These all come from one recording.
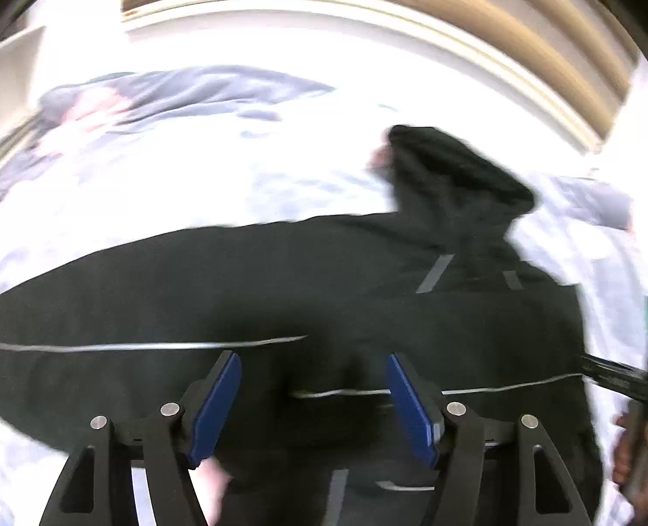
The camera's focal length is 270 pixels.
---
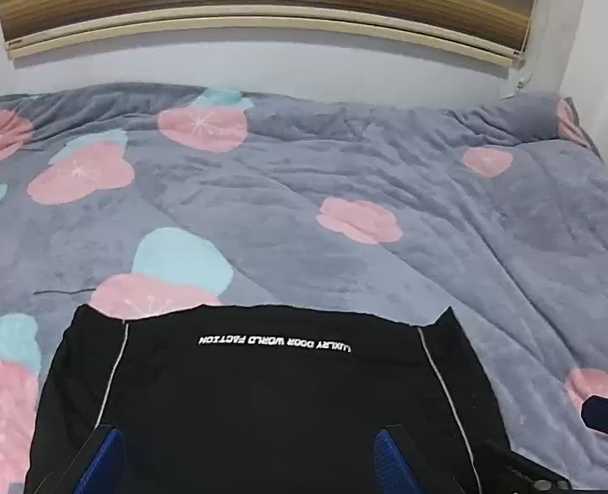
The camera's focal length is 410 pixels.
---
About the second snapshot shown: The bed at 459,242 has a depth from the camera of 743 millimeters.
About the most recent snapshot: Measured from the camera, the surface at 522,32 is 926 millimeters away.
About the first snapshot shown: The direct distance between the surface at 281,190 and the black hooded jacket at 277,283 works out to 160 millimeters.
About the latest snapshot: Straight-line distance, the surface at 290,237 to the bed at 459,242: 324 millimeters.
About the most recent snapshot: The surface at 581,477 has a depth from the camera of 415 millimeters.
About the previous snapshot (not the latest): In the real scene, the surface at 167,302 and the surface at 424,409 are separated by 213 millimeters, point to point.
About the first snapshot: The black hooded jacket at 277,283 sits 237 millimeters from the camera.
